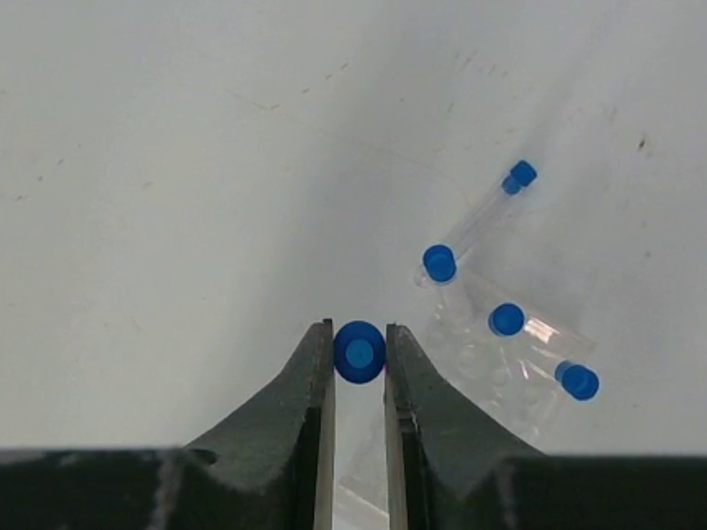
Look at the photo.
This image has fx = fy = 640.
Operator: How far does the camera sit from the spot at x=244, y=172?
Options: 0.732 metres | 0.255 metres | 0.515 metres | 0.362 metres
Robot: 0.362 metres
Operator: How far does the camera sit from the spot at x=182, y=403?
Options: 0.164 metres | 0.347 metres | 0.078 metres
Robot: 0.347 metres
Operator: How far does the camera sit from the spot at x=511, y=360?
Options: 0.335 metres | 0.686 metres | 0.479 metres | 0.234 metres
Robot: 0.335 metres
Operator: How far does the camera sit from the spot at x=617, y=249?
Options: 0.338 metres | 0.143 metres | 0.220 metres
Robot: 0.338 metres
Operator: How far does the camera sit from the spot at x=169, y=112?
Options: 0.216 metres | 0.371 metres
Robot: 0.371 metres
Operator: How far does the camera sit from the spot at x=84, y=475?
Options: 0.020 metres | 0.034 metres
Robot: 0.034 metres
